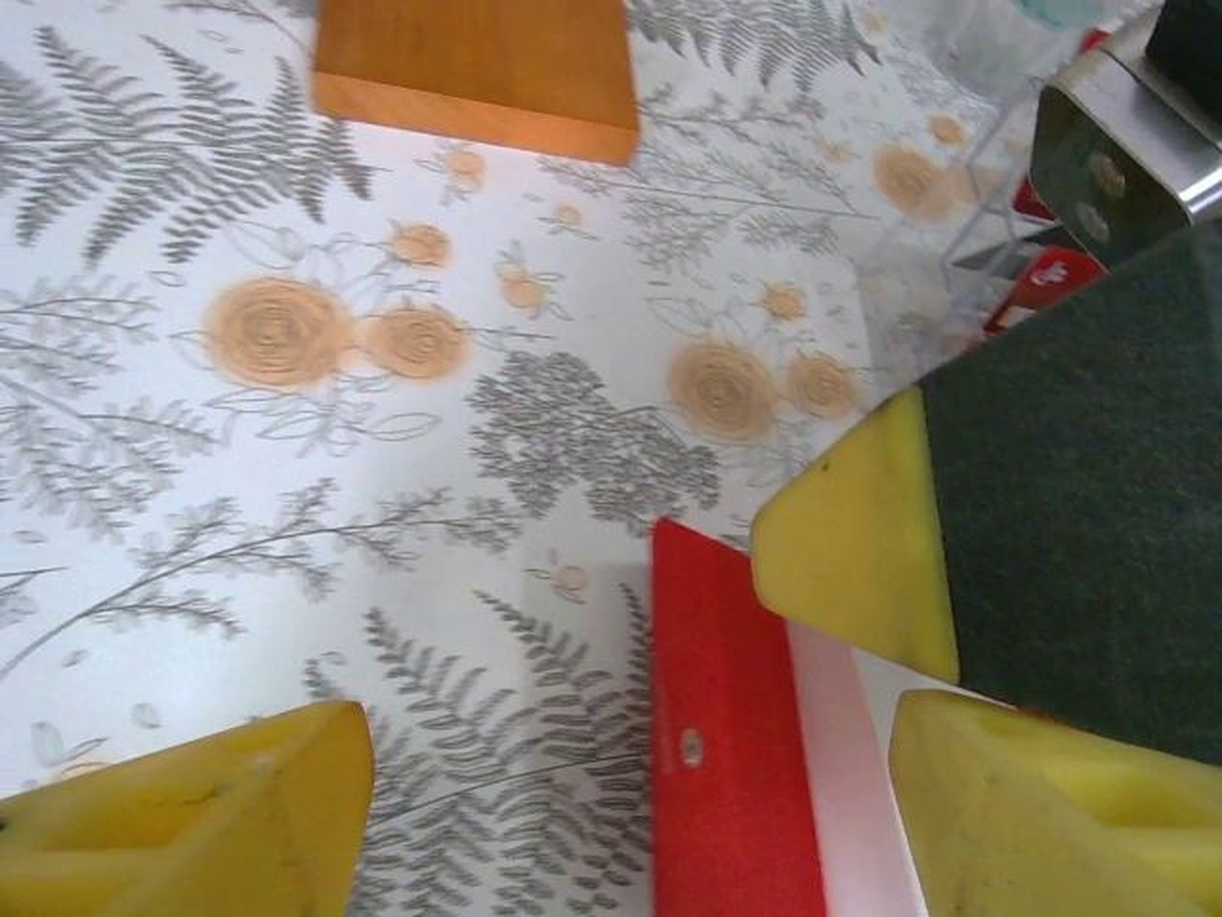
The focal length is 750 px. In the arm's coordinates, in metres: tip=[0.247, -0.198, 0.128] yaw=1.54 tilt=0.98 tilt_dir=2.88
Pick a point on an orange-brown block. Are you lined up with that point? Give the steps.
Orange-brown block: at (527, 75)
Spot straight below the gripper: (488, 796)
Gap right in the image ≈ -0.008 m (as if seen from straight overhead; perspective puts the point's pixel right of the landing spot)
Gap up in the image ≈ 0.250 m
Image right, in the arm's axes = (cos(yaw), sin(yaw)) = (cos(1.54), sin(1.54)) = (0.031, 1.000)
Image up, in the arm's axes = (-sin(yaw), cos(yaw)) = (-1.000, 0.031)
Move = gap right * image right + gap up * image up = -0.008 * (0.031, 1.000) + 0.250 * (-1.000, 0.031) = (-0.250, 0.000) m
Target = tip + move = (0.247, -0.198) + (-0.250, 0.000) = (-0.003, -0.198) m
Distance to move = sqrt((-0.250)^2 + 0.000^2) = 0.250 m
Lined up (within 0.02 m)? 0.250 >= 0.02, so no
